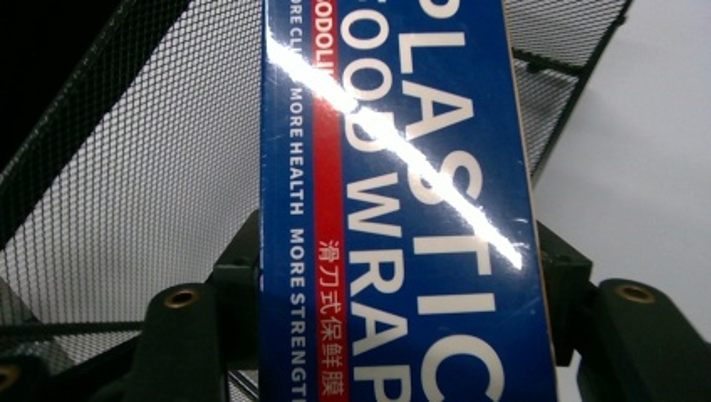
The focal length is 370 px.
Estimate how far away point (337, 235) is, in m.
0.072
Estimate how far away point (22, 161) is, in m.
0.149
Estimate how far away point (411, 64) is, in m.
0.079
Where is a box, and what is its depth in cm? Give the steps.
Position in the image: (403, 317)
Edges: (262, 201), (529, 201)
Size in pixels = 529 − 262 = 267 px
Real size ≈ 5.4 cm
Distance = focal length × real size / size in pixels = 370 × 5.4 / 267 = 7.5 cm
